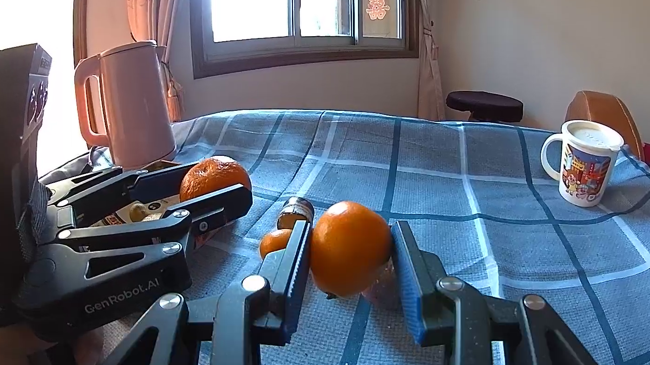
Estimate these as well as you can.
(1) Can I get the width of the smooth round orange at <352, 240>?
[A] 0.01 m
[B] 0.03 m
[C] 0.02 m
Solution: [B] 0.03 m
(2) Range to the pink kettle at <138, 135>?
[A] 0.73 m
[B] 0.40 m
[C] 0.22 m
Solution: [B] 0.40 m
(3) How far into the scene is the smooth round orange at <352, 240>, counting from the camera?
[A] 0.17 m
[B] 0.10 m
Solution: [B] 0.10 m
